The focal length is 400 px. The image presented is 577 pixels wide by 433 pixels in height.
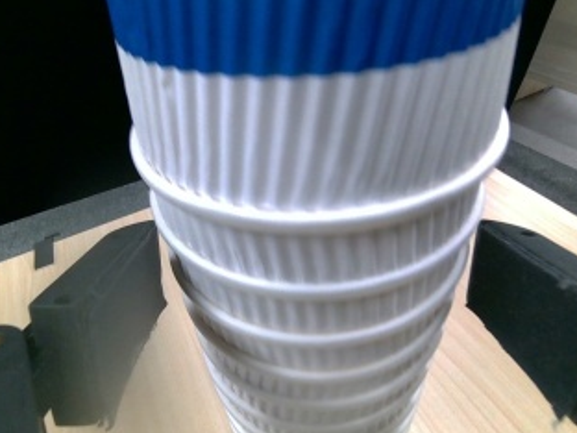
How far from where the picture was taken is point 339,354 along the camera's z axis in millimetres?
74

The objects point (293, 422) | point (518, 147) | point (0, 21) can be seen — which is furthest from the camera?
point (518, 147)

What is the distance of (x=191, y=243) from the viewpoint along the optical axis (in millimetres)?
66

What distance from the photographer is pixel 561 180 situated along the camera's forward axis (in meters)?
1.541

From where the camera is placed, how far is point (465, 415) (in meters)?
0.293

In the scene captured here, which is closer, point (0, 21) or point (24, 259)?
point (24, 259)

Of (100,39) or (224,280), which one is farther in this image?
(100,39)

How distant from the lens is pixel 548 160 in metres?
1.634

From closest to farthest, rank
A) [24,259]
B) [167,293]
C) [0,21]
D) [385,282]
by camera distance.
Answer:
[385,282]
[167,293]
[24,259]
[0,21]

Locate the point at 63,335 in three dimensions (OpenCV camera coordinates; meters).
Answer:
(-0.035, 0.019, 0.062)

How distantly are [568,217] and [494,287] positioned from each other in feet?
1.414

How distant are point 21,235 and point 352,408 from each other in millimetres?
1713

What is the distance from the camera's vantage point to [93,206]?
5.110 ft

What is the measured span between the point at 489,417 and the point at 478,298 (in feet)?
0.835

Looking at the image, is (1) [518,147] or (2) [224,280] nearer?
(2) [224,280]

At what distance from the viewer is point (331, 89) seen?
0.046m

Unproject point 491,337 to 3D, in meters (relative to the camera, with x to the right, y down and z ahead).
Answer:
(0.168, 0.101, 0.336)

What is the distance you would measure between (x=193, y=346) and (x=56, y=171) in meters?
1.080

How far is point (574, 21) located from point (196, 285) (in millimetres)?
1918

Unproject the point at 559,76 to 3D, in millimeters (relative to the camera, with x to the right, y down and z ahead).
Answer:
(1067, -550, 1598)

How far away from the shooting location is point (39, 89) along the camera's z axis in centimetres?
101.2

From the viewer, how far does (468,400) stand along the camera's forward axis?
0.984 feet
